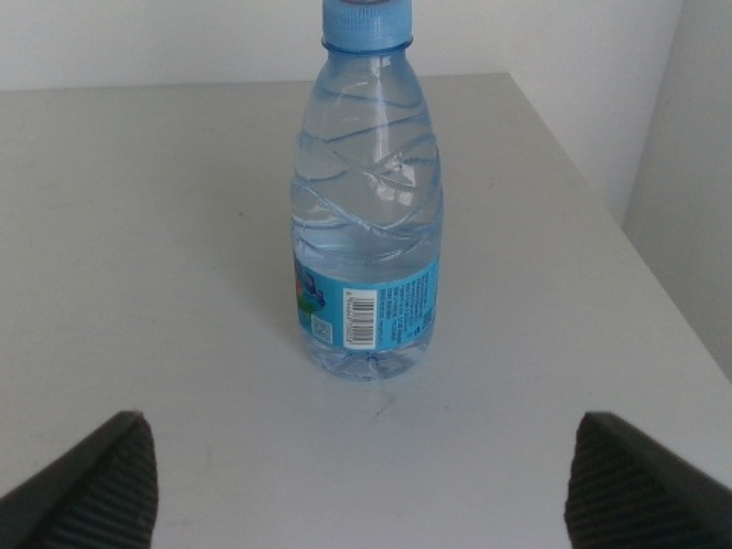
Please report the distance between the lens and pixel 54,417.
300 millimetres

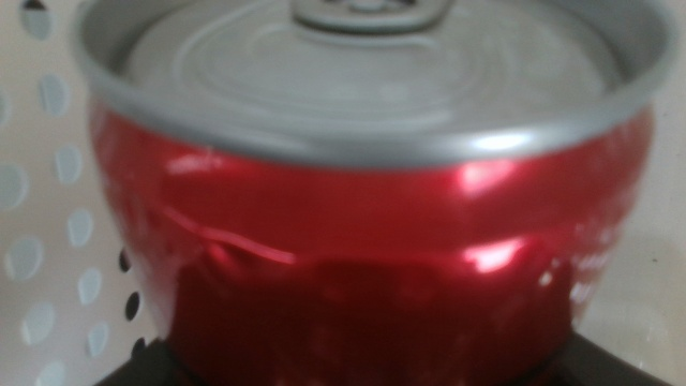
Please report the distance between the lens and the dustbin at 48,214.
129 millimetres

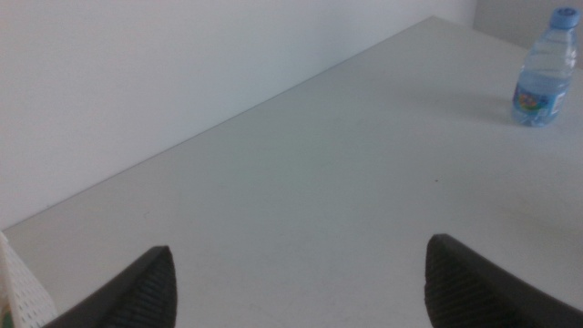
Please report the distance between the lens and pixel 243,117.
757 millimetres

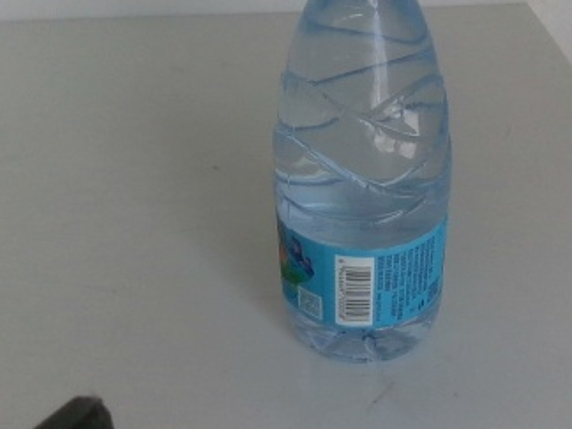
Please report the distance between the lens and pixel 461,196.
417 millimetres

